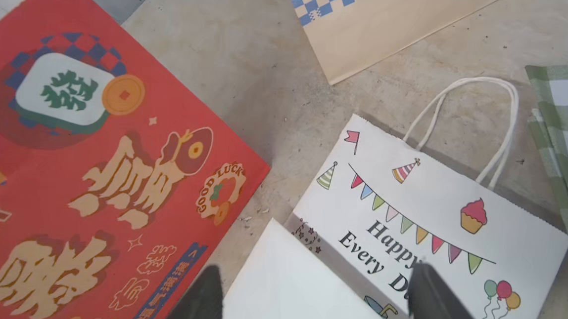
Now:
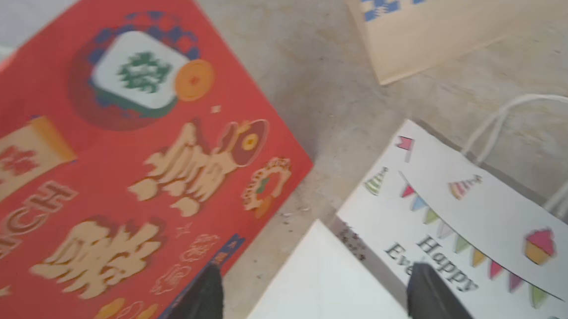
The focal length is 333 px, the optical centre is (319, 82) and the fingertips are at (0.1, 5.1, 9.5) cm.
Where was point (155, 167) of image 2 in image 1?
[94, 182]
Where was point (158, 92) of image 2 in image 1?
[87, 109]
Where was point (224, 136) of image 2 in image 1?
[165, 146]
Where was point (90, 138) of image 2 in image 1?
[18, 159]
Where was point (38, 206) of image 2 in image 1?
out of view
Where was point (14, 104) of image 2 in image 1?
out of view
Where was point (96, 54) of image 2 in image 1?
[16, 77]
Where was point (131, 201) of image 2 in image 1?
[74, 218]
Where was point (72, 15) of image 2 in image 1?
out of view
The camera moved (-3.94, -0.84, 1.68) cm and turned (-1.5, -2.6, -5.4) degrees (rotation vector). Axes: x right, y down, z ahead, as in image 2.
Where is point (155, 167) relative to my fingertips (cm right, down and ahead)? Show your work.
Same point in image 1: (94, 182)
Lens distortion: small
Without the rotation = (94, 182) rotated by (1.5, 2.6, 5.4) degrees = (109, 150)
Shift in x = 109 - 155 = -46 px
Pixels from centre = 109 - 319 = -210 px
Depth = (focal length × move right - pixels from centre × move ahead) / shift = (333 × (-3.94) - (-210) × 1.68) / (-46) = (-1312.02 - (-352.8)) / (-46) = -959.22 / (-46) = 20.9 cm
Right of the camera ≈ -10.2 cm
Down from the camera ≈ 5.0 cm
Offset = (right, down, depth) - fingertips = (-10.2, 5.0, 20.9) - (0.1, 5.1, 9.5) = (-10.3, -0.1, 11.4) cm
Between the fingers? no
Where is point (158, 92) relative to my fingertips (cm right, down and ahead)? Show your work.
Same point in image 1: (87, 109)
Lens distortion: small
Without the rotation = (87, 109) rotated by (1.5, 2.6, 5.4) degrees = (108, 79)
Shift in x = 108 - 158 = -50 px
Pixels from centre = 108 - 319 = -211 px
Depth = (focal length × move right - pixels from centre × move ahead) / shift = (333 × (-3.94) - (-211) × 1.68) / (-50) = (-1312.02 - (-354.48)) / (-50) = -957.54 / (-50) = 19.2 cm
Right of the camera = (x - centre x) × depth / focal length = (158 - 319) × 19.2 / 333 = -9.3 cm
Down from the camera = (y - centre y) × depth / focal length = (92 - 82) × 19.2 / 333 = 0.6 cm
Offset = (right, down, depth) - fingertips = (-9.3, 0.6, 19.2) - (0.1, 5.1, 9.5) = (-9.4, -4.5, 9.7) cm
Between the fingers? no
